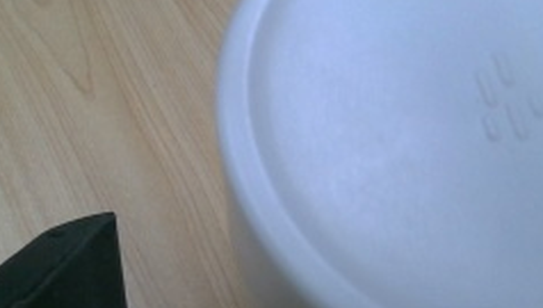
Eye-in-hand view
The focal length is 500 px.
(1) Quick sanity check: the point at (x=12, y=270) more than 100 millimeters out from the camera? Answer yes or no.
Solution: no
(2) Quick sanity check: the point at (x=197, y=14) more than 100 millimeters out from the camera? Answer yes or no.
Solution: yes
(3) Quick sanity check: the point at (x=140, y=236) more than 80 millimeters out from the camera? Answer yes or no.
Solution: yes
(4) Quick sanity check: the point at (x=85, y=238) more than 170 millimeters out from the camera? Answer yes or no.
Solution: no
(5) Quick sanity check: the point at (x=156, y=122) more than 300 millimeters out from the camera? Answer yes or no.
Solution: no
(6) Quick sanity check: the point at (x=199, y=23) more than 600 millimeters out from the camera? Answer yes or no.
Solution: no
